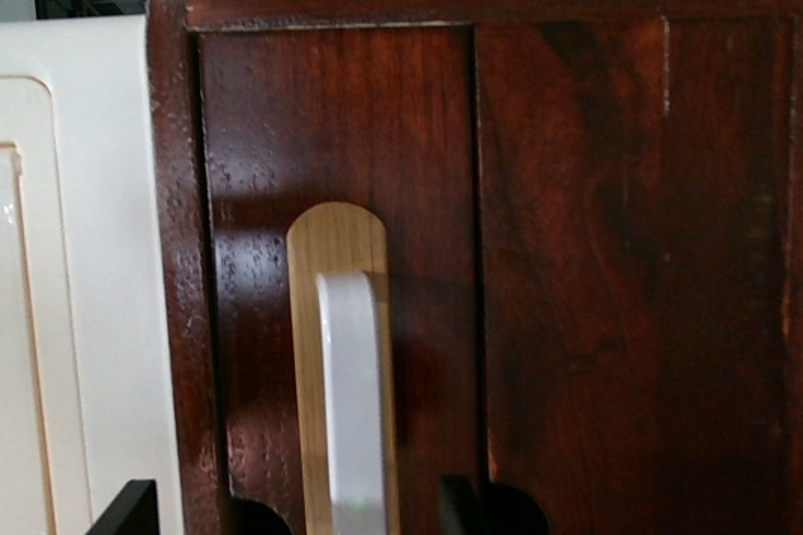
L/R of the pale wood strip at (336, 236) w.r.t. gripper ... Right
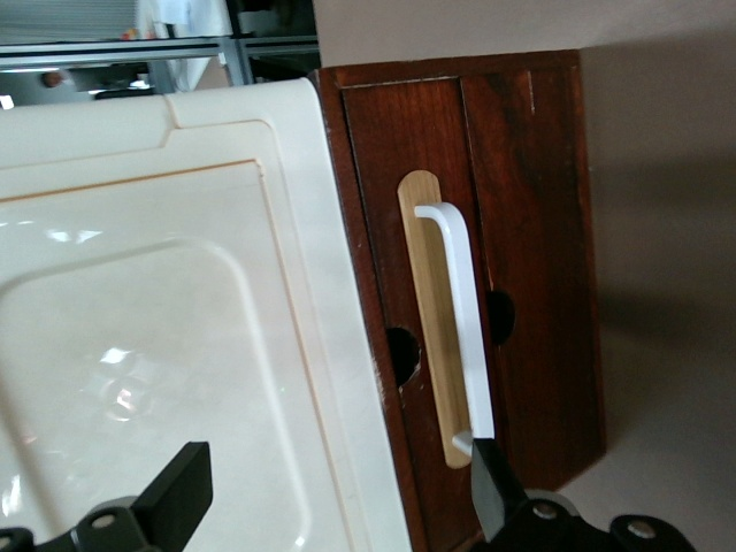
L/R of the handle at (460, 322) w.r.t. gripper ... Right
